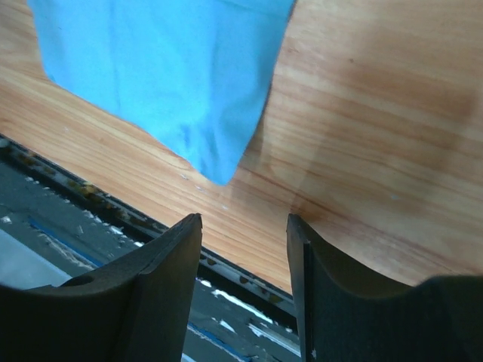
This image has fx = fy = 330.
Estimate the camera's range to the light-blue cloth near (x=167, y=60). Answer in inches. Answer in a sentence.

The light-blue cloth near (x=167, y=60) is at a depth of 5.5 in.

The light-blue cloth near (x=167, y=60): left or right of the hand? Answer in a sentence.

With the gripper as reference, the light-blue cloth near (x=167, y=60) sits to the left.

